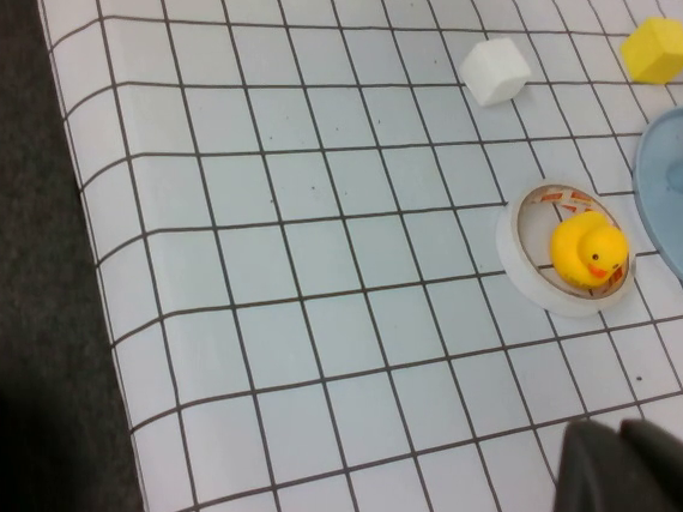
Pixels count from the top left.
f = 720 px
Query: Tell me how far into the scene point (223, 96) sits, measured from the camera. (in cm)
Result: 42.5
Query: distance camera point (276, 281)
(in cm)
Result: 39.1
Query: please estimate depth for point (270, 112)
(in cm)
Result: 43.2
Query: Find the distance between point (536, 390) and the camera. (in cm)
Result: 42.5
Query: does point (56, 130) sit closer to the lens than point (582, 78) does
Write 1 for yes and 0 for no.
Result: 0
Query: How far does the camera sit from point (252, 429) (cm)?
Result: 35.6
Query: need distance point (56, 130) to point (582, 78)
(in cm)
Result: 101.9
